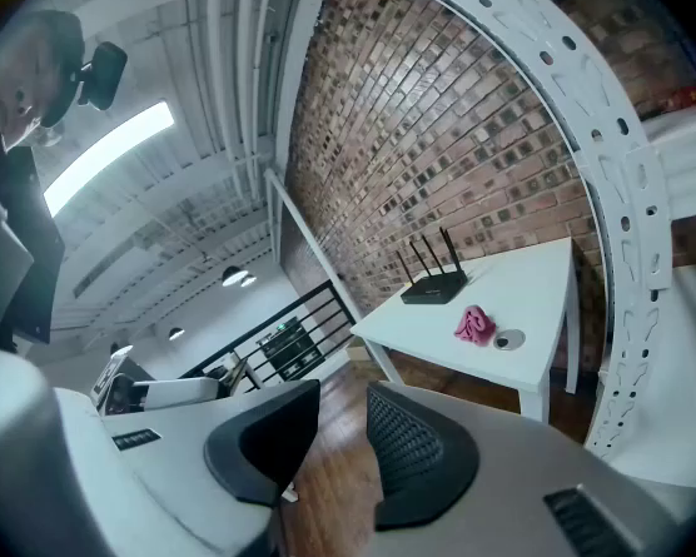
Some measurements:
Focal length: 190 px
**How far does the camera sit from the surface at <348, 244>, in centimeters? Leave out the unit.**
183.5

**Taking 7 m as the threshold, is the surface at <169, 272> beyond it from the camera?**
No

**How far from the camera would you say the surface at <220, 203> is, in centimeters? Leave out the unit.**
255.9

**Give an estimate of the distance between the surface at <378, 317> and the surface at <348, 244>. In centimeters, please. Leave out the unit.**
109.7

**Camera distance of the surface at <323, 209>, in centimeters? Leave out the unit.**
186.2

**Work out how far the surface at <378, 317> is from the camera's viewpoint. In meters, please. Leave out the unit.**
0.878

